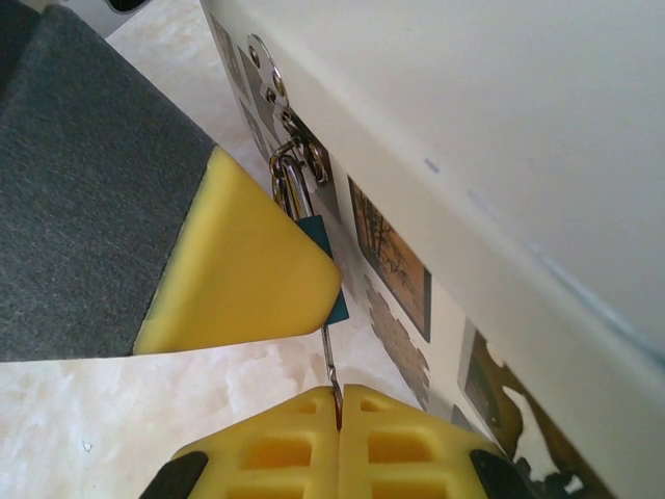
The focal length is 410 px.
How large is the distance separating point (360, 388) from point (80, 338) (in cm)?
5.4

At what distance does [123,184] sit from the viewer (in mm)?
61

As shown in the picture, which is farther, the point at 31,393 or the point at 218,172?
the point at 31,393

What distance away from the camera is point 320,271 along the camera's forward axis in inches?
3.29

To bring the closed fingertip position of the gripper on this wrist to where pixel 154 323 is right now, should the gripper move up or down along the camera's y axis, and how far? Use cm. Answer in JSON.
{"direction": "up", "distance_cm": 2.5}

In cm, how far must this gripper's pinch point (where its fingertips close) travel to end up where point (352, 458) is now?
3.2

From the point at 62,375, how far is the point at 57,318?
0.202 meters

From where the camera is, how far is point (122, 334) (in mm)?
62

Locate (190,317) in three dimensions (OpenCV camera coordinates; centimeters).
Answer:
(-2.3, 1.0, 6.5)

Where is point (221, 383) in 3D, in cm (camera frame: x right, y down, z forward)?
(-5.0, 5.9, 18.5)

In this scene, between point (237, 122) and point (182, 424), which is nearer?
point (182, 424)

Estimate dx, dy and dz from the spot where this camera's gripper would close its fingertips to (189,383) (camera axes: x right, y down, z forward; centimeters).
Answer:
(-6.8, 2.5, 9.7)

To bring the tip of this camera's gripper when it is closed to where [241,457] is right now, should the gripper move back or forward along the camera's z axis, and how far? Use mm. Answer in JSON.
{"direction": "back", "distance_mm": 29}

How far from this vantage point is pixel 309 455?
0.220ft

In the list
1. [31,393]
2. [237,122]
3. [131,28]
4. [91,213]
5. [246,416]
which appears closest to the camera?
[91,213]

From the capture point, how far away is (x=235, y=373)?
0.185 m

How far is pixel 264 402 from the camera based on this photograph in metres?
0.173

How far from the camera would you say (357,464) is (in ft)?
0.199

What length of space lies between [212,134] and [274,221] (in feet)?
0.810

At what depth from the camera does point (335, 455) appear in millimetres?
63

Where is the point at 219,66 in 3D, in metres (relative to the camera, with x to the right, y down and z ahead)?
(-0.096, -0.159, 0.344)

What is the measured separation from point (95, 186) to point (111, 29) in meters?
0.611

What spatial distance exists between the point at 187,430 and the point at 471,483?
0.155 m

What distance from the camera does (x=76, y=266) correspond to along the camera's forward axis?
0.060 m

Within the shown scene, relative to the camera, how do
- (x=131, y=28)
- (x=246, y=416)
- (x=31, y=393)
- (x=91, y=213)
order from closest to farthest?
1. (x=91, y=213)
2. (x=246, y=416)
3. (x=31, y=393)
4. (x=131, y=28)

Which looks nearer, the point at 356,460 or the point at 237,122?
the point at 356,460

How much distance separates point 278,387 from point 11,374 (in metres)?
0.176
